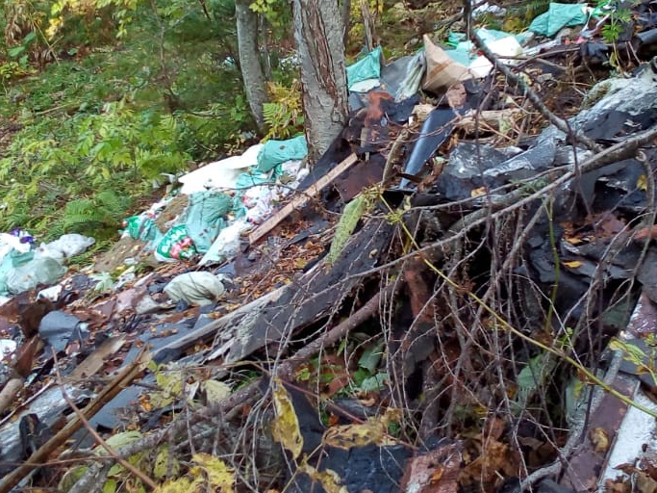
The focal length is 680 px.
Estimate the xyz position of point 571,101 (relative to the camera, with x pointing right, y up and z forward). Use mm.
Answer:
(1355, 804, 3645)

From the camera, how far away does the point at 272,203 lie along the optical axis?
180 inches

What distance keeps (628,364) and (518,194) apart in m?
0.70

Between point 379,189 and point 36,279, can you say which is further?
point 36,279

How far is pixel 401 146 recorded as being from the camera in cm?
359

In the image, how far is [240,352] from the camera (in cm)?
281

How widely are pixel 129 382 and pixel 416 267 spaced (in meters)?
1.15

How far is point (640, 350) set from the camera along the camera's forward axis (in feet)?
6.03

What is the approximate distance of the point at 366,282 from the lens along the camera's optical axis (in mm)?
2686

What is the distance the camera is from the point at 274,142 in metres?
5.17

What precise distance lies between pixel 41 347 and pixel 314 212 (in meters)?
1.63

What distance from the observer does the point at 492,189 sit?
2.55 metres

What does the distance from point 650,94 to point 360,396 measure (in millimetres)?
2025

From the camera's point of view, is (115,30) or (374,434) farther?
(115,30)

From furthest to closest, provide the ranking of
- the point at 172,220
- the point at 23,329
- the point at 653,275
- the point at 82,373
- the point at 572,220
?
1. the point at 172,220
2. the point at 23,329
3. the point at 82,373
4. the point at 572,220
5. the point at 653,275

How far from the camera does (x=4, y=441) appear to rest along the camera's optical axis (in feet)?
9.58

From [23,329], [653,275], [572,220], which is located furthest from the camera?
[23,329]

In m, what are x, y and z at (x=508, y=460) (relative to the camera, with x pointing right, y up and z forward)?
(0.51, -0.59, 1.97)

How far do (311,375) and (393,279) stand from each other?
496 mm

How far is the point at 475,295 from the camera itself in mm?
2196

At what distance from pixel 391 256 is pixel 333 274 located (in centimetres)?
32

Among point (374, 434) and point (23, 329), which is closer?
point (374, 434)

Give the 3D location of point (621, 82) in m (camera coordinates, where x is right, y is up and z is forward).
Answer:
(1.53, 0.85, 3.38)
